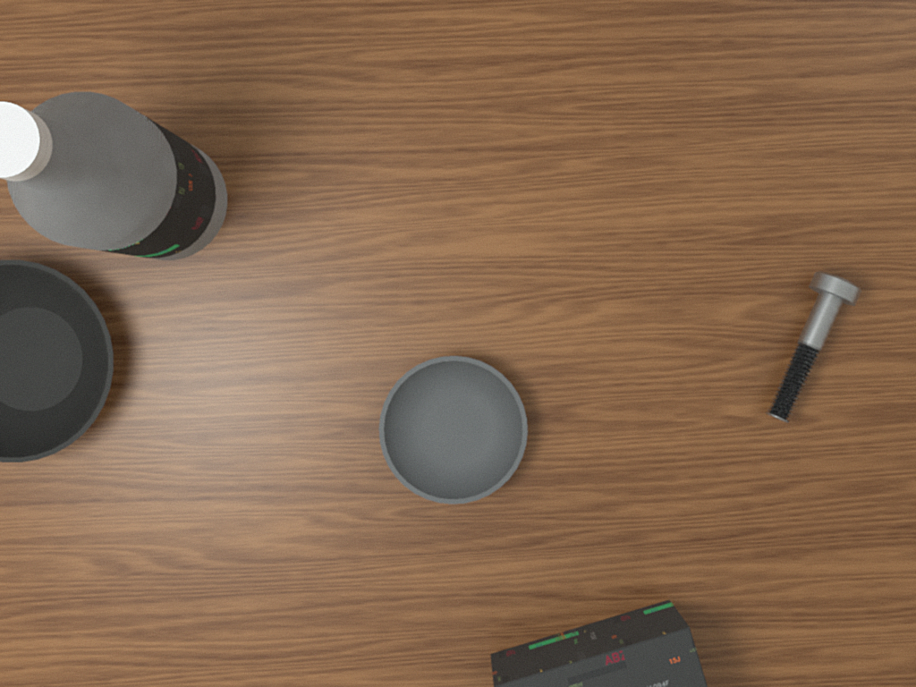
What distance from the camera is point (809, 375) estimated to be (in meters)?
0.81

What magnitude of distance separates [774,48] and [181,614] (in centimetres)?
51.9

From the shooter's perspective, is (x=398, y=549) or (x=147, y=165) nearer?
(x=147, y=165)

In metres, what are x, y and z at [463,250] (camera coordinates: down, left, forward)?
(-0.059, -0.004, 0.827)

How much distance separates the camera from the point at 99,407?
790 millimetres

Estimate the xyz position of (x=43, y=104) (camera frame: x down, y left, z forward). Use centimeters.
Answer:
(-11.6, 20.0, 63.3)

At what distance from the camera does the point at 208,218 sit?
779 millimetres

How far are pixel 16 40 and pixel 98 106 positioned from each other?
0.24 m

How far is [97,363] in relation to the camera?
32.08 inches

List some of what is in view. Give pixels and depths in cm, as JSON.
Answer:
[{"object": "bottle", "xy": [109, 178], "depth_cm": 60.5}, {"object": "bowl", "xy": [453, 429], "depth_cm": 82.6}]

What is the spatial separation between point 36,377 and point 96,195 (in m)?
0.26

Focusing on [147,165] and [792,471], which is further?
[792,471]

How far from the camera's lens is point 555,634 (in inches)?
32.73

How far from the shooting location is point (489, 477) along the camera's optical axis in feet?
2.68

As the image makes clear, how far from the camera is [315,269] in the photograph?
827 mm

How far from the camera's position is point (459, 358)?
80.5 centimetres

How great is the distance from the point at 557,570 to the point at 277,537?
17.9 cm
